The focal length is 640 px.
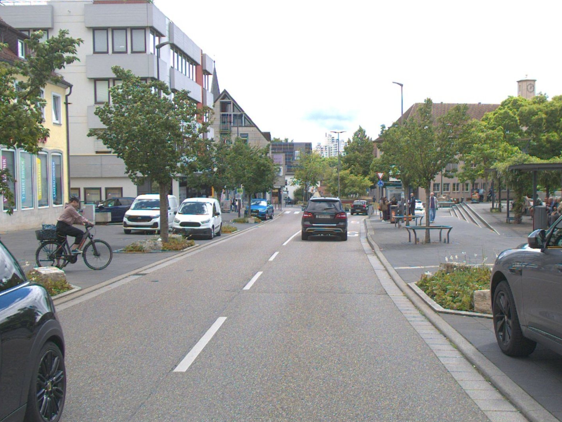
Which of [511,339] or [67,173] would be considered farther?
[67,173]

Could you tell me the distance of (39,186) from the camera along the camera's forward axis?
110 feet

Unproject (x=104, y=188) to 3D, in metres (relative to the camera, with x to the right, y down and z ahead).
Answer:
(-12.37, -1.52, 45.42)

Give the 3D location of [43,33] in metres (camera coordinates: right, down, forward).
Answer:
(-3.77, -2.68, 10.31)

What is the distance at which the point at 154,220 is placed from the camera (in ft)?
98.1

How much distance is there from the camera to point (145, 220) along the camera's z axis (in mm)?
30060

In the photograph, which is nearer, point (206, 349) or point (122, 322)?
point (206, 349)

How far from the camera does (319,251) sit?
20.6 metres

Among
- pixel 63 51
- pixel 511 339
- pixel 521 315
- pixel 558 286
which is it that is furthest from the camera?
pixel 63 51

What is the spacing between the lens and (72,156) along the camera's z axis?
149ft

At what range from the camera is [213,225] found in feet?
91.1

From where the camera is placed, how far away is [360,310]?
9.42 metres

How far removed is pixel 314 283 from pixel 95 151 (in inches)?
1588

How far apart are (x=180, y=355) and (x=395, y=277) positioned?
7606 millimetres

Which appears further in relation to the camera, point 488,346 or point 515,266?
point 488,346

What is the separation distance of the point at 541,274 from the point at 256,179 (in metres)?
41.4

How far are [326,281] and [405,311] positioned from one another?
369 centimetres

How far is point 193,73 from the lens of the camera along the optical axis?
63132 mm

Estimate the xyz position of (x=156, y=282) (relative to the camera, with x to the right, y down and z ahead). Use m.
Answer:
(-2.58, 1.41, 13.37)

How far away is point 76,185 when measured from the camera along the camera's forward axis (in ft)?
150

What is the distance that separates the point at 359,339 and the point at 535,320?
220cm

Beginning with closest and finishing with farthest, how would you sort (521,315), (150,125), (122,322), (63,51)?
(521,315), (122,322), (63,51), (150,125)

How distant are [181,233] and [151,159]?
282 cm
